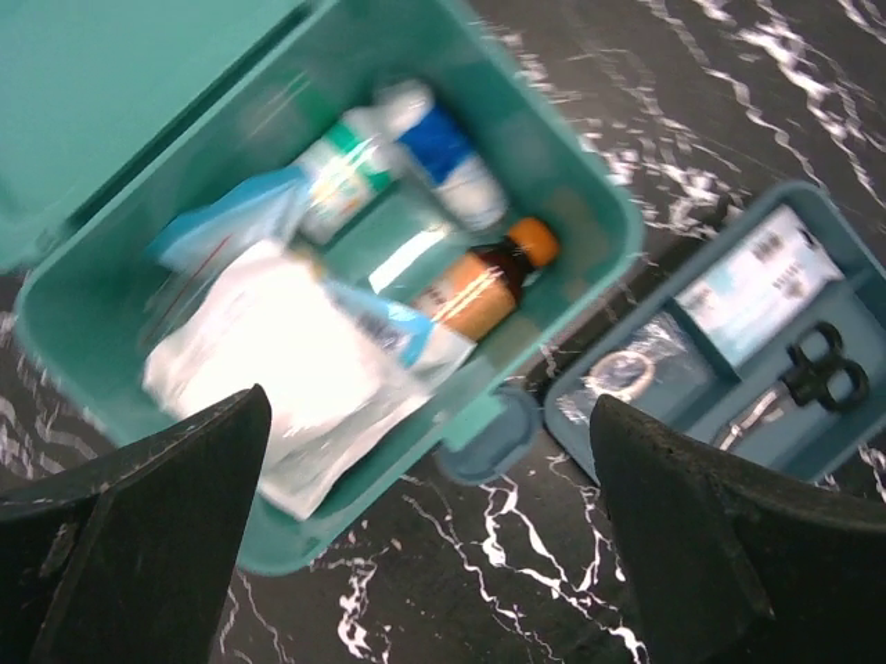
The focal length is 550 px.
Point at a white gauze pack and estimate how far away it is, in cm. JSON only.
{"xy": [266, 328], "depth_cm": 23.9}
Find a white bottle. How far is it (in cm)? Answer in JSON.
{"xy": [413, 118], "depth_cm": 26.7}
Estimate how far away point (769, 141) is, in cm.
34.3
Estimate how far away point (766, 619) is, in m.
0.07
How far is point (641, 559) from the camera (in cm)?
11.1
